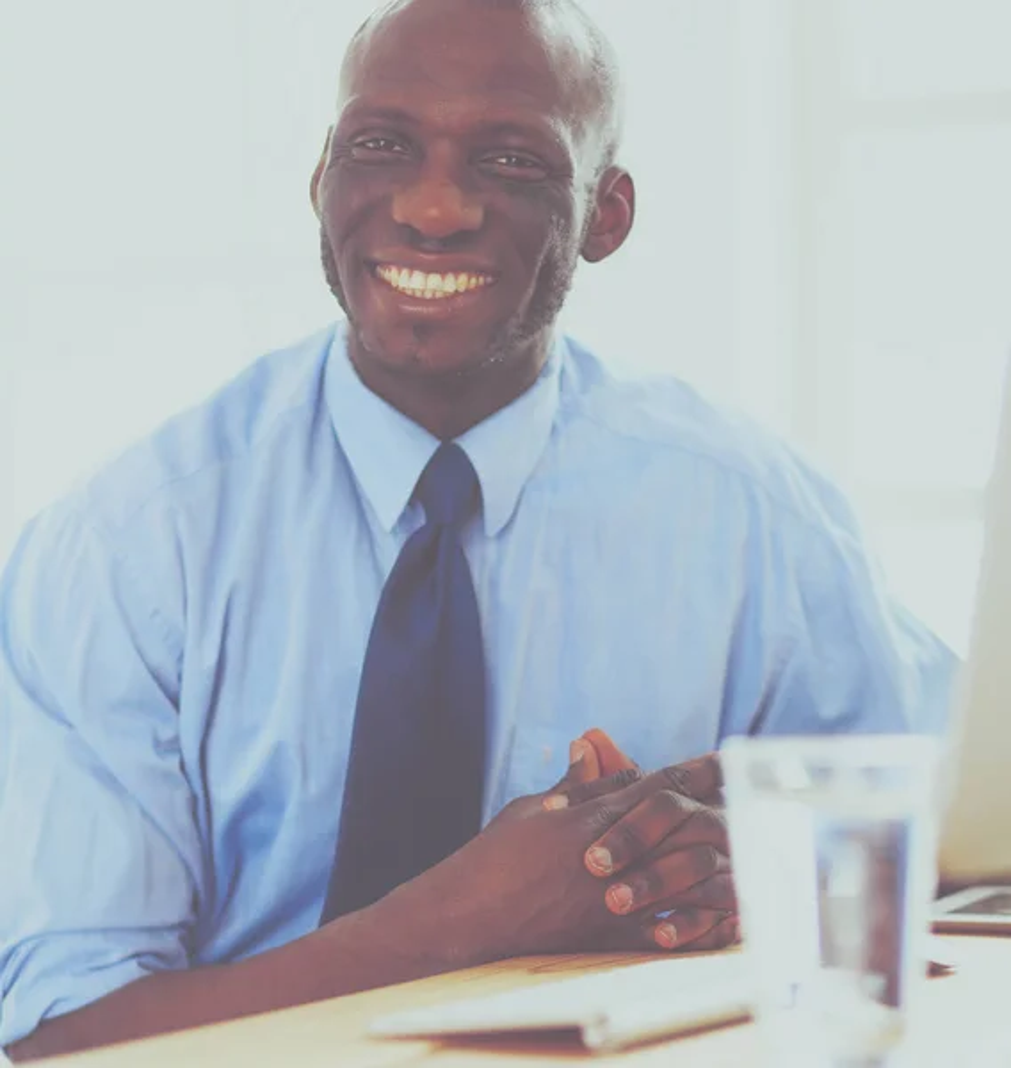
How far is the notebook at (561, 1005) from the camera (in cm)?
114.6
